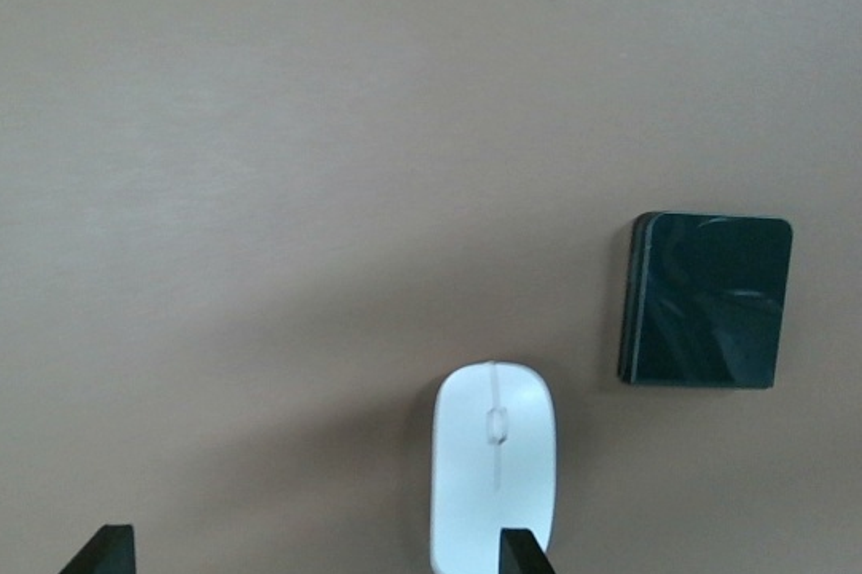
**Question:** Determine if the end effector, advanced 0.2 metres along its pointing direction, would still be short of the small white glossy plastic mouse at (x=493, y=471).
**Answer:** no

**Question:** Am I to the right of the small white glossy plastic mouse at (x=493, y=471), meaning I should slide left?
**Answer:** no

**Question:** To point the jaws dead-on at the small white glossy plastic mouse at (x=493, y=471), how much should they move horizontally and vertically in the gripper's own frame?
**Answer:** right 0.074 metres and down 0.025 metres

